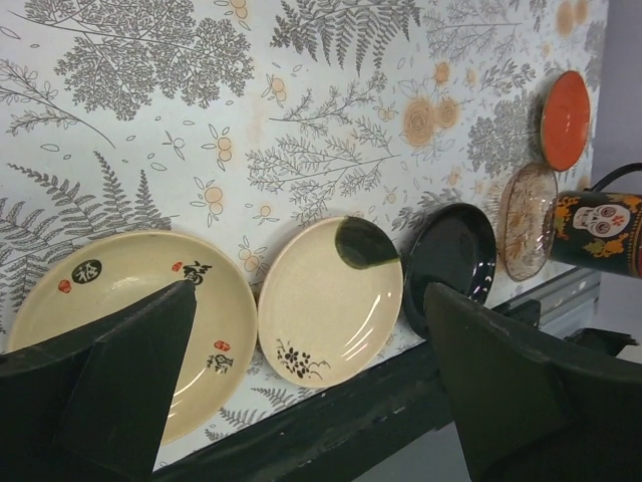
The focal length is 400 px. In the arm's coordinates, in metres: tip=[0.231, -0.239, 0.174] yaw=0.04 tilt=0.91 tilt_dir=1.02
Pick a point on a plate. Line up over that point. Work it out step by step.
Plate: at (333, 286)
Where the gripper would land: (192, 244)
Error right in the picture ≈ 0.128 m
Error up in the picture ≈ -0.051 m
Picture right, in the arm's axes = (cos(yaw), sin(yaw)) = (cos(0.04), sin(0.04)) = (0.999, 0.040)
Picture up, in the arm's axes = (-sin(yaw), cos(yaw)) = (-0.040, 0.999)
Move = error right × picture right + error up × picture up = 0.128 × (0.999, 0.040) + (-0.051) × (-0.040, 0.999) = (0.130, -0.046) m
Goal = tip + move = (0.231, -0.239) + (0.130, -0.046) = (0.361, -0.285) m
Length of the move = √(0.130² + (-0.046)²) = 0.138 m
Lined up to begin with (within 0.02 m)? 0.138 ≥ 0.02, so no
